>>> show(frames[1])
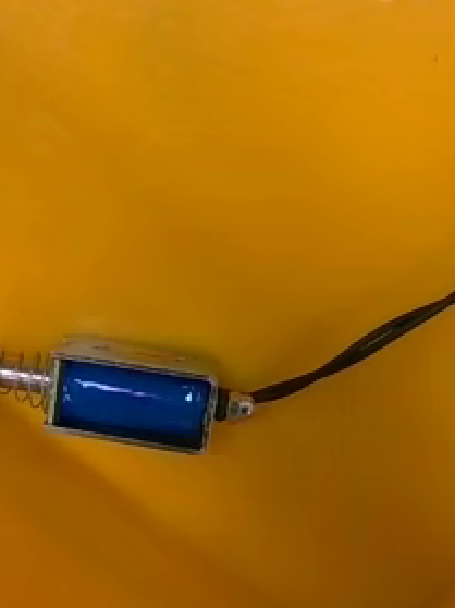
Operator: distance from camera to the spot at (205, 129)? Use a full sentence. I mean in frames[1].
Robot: Looking through the camera, the spot at (205, 129) is about 153 mm away.
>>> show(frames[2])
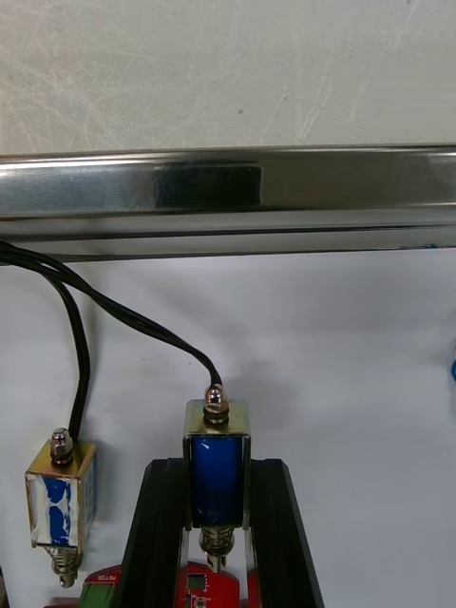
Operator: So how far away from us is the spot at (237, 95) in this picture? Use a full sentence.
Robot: The spot at (237, 95) lies at roughly 96 mm from the camera.
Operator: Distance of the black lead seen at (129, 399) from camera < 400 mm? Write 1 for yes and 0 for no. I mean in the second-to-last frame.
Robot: 1
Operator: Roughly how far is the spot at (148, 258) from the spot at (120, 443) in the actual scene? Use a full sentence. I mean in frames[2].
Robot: Measured point to point, the spot at (148, 258) and the spot at (120, 443) are 59 mm apart.
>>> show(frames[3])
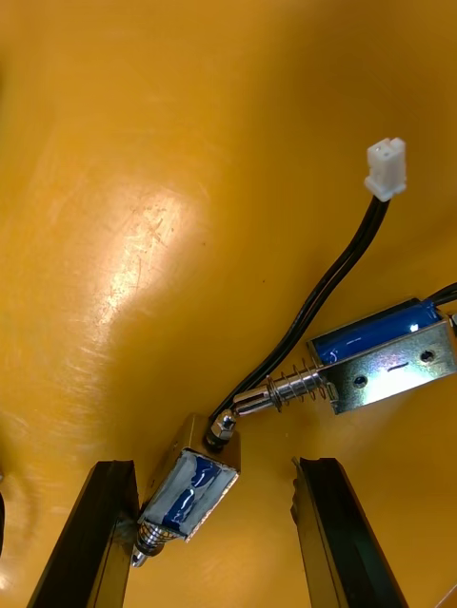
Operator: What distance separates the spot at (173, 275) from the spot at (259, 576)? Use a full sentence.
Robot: The estimated distance from the spot at (259, 576) to the spot at (173, 275) is 101 mm.
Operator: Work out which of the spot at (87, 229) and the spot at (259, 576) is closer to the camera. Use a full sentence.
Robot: Of the spot at (87, 229) and the spot at (259, 576), the lower depth value goes to the spot at (87, 229).
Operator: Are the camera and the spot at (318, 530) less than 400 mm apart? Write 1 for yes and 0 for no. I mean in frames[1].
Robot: 1
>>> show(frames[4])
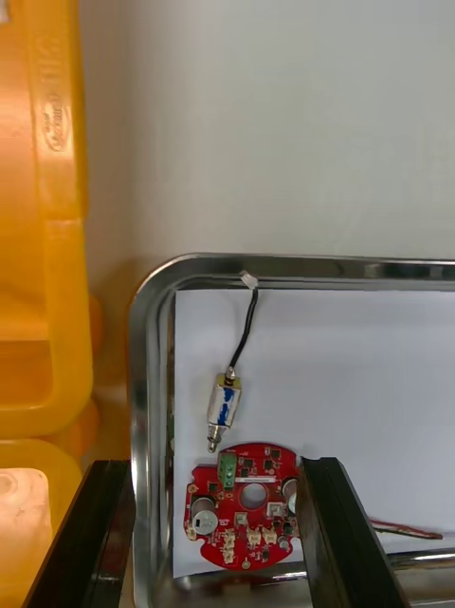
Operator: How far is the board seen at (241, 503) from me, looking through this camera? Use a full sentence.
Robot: The distance from the camera to the board seen at (241, 503) is 251 mm.
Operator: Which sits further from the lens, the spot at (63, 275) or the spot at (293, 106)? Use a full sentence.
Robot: When the spot at (293, 106) and the spot at (63, 275) are compared by camera distance, the farther is the spot at (293, 106).
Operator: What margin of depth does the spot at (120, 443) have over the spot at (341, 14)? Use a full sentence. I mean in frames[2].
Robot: Depth-wise, the spot at (120, 443) exceeds the spot at (341, 14) by 24 mm.
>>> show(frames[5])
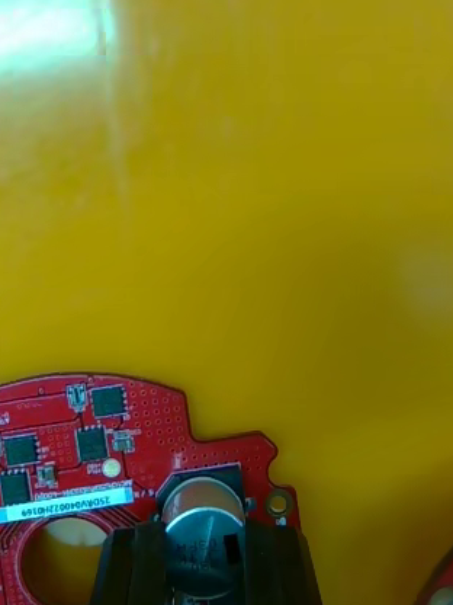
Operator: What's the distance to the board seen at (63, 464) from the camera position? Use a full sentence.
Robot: From where the picture was taken, the board seen at (63, 464) is about 109 mm away.
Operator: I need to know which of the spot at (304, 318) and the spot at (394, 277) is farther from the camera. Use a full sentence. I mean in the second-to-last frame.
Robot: Between the spot at (304, 318) and the spot at (394, 277), the more distant from the lens is the spot at (304, 318).
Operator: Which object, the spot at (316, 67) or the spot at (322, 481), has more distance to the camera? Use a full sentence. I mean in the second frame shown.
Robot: As for the spot at (316, 67) and the spot at (322, 481), the farther away is the spot at (322, 481).
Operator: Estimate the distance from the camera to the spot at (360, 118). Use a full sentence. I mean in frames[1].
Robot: The spot at (360, 118) is at a depth of 152 mm.
